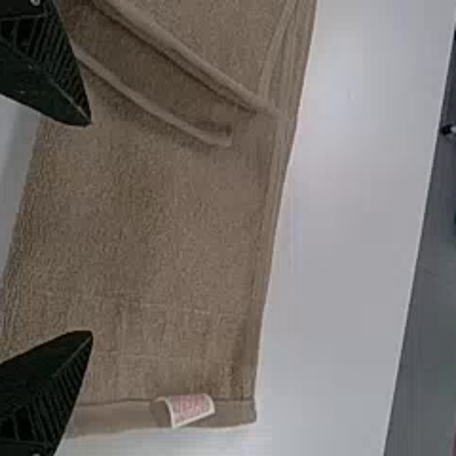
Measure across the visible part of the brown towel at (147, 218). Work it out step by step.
Actual span ≈ 24.6 cm
Edge pixels: (116, 431), (176, 29)
Span in the image = √((176 − 116)² + (431 − 29)²) = 406 px
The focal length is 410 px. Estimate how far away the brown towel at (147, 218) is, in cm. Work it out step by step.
Depth = focal length × actual span ÷ span in the image = 410 × 24.6 ÷ 406 = 24.8 cm
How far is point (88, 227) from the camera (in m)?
0.231
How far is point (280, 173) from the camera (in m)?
0.314
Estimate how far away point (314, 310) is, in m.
0.337
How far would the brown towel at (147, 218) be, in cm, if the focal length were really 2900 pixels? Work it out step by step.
Depth = focal length × actual span ÷ span in the image = 2900 × 24.6 ÷ 406 = 175.7 cm
